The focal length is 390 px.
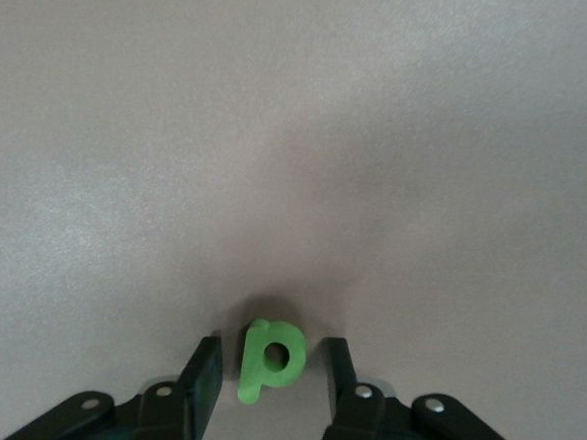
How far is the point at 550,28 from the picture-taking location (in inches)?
5.52

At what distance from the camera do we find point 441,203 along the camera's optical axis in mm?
149

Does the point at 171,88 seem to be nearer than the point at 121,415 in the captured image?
No

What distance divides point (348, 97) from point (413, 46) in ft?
0.097

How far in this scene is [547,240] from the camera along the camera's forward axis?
5.86 inches

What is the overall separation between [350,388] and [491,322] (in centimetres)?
7.1

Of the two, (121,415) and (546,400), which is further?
(546,400)

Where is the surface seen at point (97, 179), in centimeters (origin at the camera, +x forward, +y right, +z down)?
(15.1, -7.5, -1.6)

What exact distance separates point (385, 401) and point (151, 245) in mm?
101

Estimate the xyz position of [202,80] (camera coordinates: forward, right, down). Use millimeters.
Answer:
(146, -34, -52)

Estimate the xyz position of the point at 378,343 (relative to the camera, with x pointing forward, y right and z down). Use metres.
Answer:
(0.155, 0.034, 0.049)

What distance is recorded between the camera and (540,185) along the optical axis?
14.7cm

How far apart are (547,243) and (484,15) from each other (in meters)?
0.088

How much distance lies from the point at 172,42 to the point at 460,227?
12.8cm

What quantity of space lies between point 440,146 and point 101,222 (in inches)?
5.24

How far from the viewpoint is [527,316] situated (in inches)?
6.00

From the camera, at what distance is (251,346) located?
148mm

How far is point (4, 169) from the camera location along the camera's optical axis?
0.498 ft

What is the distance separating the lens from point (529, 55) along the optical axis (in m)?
0.141

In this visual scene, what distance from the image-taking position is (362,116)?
14.6 cm

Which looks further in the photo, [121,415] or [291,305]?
[291,305]
